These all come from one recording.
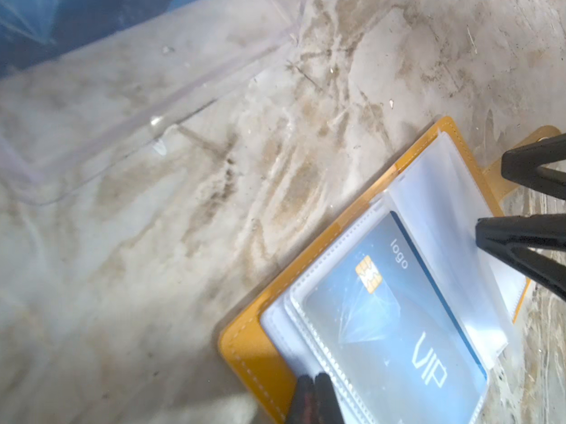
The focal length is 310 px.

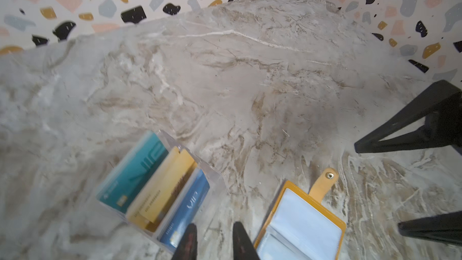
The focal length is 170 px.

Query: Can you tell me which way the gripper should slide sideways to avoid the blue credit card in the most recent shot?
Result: right
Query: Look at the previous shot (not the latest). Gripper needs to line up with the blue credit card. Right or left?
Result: right
